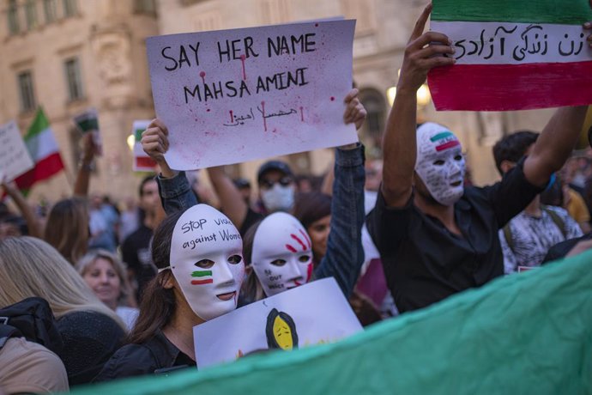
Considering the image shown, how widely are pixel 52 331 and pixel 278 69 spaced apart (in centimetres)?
141

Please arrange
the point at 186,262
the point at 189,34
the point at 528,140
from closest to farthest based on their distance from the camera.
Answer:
the point at 186,262, the point at 189,34, the point at 528,140

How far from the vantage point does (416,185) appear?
307 centimetres

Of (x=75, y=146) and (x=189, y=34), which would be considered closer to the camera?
(x=189, y=34)

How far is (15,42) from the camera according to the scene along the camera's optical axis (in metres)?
32.0

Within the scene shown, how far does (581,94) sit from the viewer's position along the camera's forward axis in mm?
2783

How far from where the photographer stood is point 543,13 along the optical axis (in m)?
2.71

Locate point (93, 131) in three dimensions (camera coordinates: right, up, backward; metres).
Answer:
(-1.77, 0.57, -5.80)

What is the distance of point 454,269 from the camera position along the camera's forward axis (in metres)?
2.86

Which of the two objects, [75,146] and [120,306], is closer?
[120,306]

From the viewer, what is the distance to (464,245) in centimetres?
287

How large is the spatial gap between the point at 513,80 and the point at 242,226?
2.05 m

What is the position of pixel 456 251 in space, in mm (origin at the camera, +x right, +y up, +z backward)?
(690, -230, -2844)

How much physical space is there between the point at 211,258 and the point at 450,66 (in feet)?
3.88

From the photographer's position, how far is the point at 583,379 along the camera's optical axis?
1624 mm

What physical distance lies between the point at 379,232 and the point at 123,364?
1227mm

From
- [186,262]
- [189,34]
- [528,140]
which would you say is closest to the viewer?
[186,262]

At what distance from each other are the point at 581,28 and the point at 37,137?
580 cm

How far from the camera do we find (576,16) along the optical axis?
2742 mm

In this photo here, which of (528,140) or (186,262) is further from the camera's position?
(528,140)

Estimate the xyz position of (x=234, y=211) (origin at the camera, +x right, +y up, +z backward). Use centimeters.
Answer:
(-39, -9, -423)

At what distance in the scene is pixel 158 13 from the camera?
26.4 metres

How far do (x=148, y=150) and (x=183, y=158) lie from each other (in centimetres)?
15
